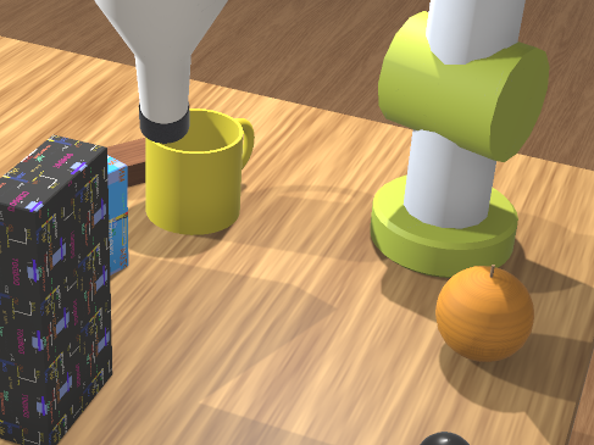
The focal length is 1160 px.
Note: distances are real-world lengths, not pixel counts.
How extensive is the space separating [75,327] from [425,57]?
0.350 m

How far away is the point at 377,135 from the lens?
1.180 meters

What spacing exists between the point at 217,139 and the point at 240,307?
18.8 cm

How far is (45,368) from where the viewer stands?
2.390 ft

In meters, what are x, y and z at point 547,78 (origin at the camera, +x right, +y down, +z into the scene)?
(0.204, -0.117, 0.939)

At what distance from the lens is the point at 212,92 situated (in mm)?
1243

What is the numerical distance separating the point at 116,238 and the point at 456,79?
29.7cm

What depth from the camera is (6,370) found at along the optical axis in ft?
2.425

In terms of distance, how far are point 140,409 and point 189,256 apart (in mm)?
193

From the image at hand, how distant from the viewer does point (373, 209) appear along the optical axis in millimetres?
995

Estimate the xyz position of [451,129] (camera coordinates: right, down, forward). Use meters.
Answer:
(0.122, -0.073, 0.909)

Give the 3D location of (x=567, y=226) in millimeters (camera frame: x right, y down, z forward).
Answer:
(247, 3, 1052)

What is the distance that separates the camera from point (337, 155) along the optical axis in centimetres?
113.9

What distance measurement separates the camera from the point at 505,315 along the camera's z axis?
835 millimetres

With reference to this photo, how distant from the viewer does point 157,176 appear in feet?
3.221

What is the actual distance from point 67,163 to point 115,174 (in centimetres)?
18.1

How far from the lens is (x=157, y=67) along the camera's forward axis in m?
0.638
